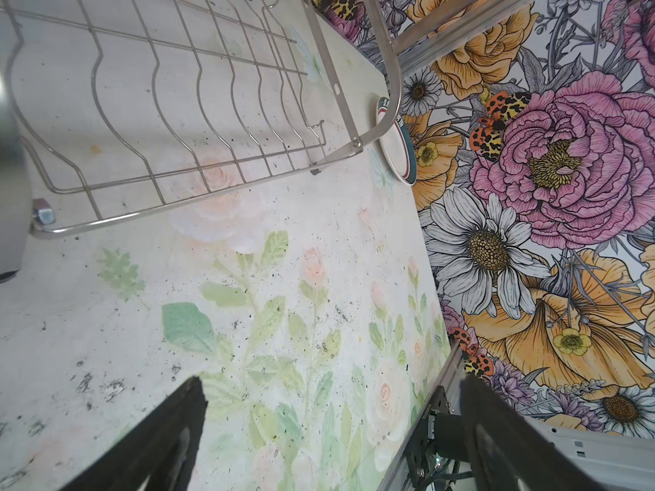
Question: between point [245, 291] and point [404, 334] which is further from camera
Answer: point [404, 334]

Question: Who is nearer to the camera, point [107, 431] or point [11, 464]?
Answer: point [11, 464]

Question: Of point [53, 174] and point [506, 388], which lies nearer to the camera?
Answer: point [53, 174]

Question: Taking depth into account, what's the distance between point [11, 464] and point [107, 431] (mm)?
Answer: 38

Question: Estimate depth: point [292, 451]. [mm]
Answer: 273

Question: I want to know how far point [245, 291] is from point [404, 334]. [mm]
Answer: 349

